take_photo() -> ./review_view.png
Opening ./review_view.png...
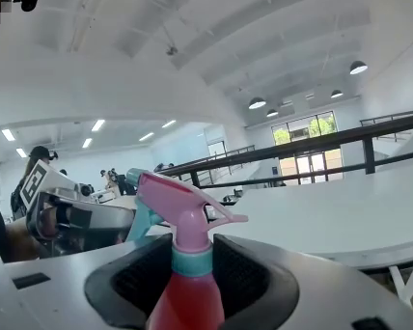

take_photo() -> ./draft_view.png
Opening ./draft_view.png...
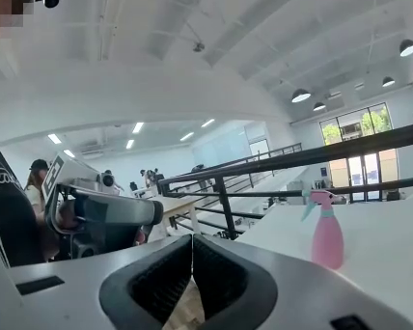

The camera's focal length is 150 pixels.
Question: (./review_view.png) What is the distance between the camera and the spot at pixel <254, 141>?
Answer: roughly 8.21 metres

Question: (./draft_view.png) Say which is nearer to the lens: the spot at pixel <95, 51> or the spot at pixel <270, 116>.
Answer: the spot at pixel <95, 51>

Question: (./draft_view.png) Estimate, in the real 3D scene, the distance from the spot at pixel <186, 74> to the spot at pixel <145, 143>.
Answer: roughly 4.32 metres

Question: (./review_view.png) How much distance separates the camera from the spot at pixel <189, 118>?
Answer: roughly 4.36 metres

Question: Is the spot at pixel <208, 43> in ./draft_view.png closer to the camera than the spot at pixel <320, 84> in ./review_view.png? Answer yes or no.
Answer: yes

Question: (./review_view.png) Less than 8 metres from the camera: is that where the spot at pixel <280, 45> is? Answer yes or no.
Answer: yes

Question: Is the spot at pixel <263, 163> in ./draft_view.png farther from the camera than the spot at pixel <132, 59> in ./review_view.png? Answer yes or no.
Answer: no

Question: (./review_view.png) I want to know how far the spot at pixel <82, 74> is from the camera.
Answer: roughly 1.85 metres

